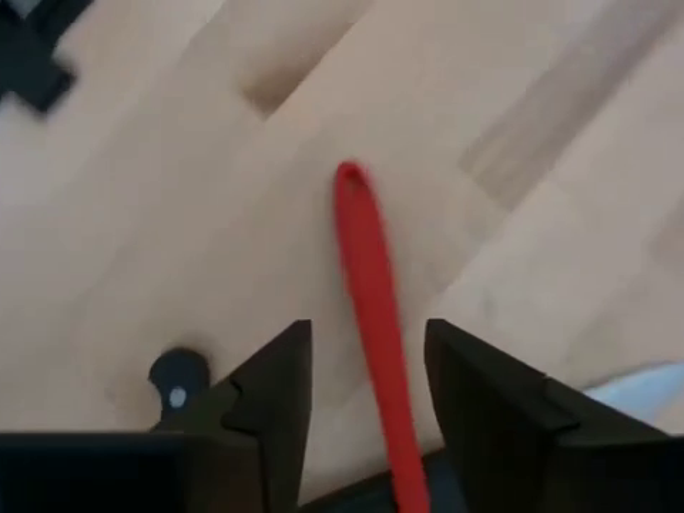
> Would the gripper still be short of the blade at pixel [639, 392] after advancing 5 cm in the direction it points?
nope
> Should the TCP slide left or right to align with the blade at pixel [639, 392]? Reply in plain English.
Right, that's it.
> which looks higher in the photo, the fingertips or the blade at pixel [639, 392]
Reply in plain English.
In the photo, the fingertips appear higher than the blade at pixel [639, 392].
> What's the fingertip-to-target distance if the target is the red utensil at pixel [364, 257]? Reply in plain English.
Distance is 5.3 cm.
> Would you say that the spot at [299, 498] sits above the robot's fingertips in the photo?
Nope.
